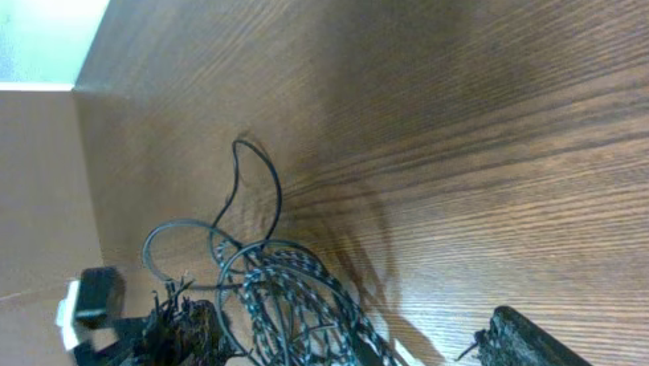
So which is further, the spot at pixel [538, 238] or the spot at pixel [416, 346]? spot at pixel [416, 346]
Estimate depth: the spot at pixel [421, 186]. In centimetres, please. Round it. Leave out the unit. 25
i need the depth for the spot at pixel [405, 149]
In centimetres, please. Round it. Leave out the unit. 26
Determine whether the spot at pixel [354, 120] or the spot at pixel [276, 346] is closer to the camera. spot at pixel [354, 120]
